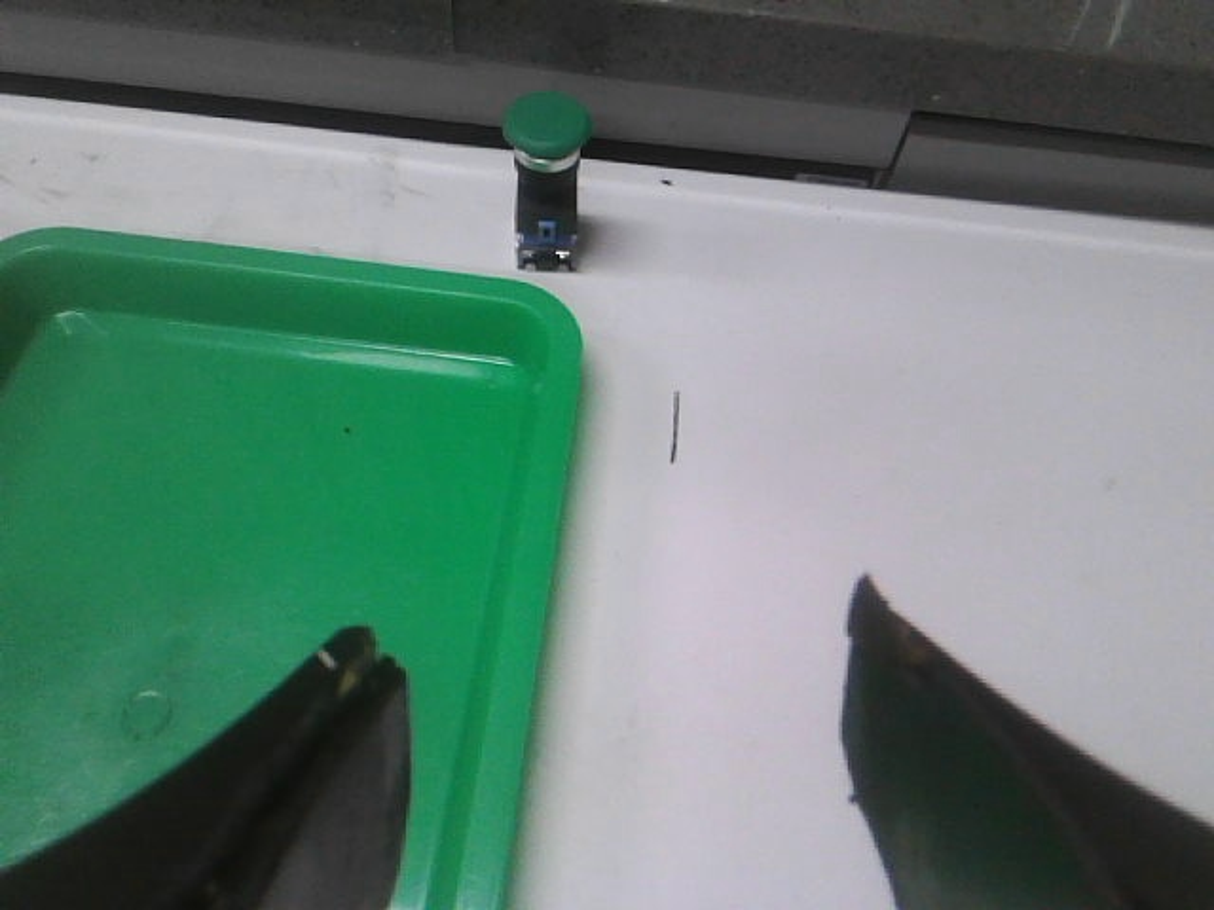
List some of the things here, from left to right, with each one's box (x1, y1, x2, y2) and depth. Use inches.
green plastic tray: [0, 229, 580, 908]; 14.9 in
black bottle with green cap: [503, 91, 592, 271]; 15.6 in

